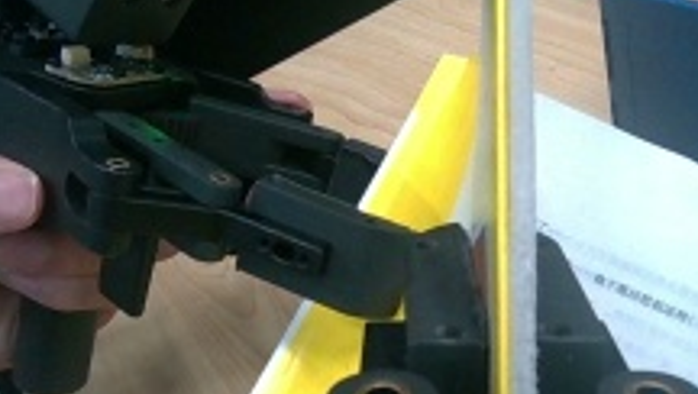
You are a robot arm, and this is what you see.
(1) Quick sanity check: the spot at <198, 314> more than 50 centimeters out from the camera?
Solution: No.
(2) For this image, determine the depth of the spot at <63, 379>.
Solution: About 24.5 centimeters.
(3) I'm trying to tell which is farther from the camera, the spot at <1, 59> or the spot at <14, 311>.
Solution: The spot at <14, 311>.
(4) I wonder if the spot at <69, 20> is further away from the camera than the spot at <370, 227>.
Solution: Yes.
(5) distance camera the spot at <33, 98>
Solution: About 17.9 centimeters.
